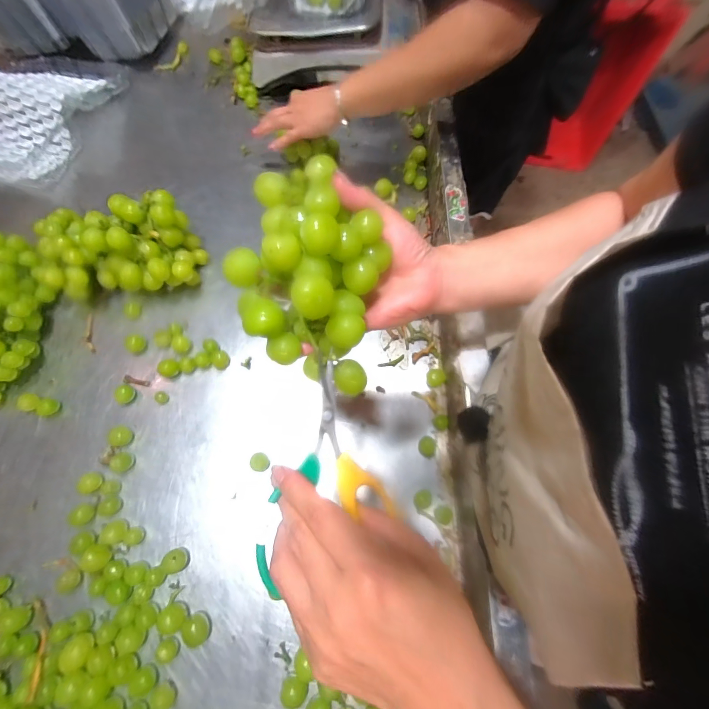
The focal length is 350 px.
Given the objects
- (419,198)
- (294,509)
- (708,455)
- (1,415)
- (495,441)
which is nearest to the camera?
(708,455)

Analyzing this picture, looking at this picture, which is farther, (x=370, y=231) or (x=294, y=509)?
(x=370, y=231)

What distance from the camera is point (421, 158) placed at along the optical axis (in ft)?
2.054

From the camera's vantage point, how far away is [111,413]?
46.8cm

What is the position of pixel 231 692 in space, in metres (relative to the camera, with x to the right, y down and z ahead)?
(-0.126, 0.348, 0.357)

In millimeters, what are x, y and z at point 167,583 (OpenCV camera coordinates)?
(-210, 256, 388)

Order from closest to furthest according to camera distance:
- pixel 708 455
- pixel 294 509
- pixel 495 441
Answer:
pixel 708 455
pixel 294 509
pixel 495 441

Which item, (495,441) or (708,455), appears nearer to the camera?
(708,455)

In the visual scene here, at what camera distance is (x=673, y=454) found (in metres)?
0.143

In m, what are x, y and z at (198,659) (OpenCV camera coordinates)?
(-0.165, 0.323, 0.367)

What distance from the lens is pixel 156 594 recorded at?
1.254 feet

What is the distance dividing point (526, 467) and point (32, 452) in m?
0.575

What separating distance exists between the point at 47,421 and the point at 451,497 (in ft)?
1.749

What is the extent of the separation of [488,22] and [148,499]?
27.87 inches

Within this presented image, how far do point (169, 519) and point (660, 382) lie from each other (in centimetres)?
48.5

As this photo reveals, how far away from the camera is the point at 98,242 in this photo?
0.484 meters

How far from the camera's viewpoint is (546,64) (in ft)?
1.915

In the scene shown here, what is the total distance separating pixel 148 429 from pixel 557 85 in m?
0.871

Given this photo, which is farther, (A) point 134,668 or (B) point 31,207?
(B) point 31,207

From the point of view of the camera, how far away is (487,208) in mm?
848

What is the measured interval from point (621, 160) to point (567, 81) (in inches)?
63.07

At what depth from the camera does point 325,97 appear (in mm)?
512

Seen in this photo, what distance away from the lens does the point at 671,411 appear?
0.485 feet
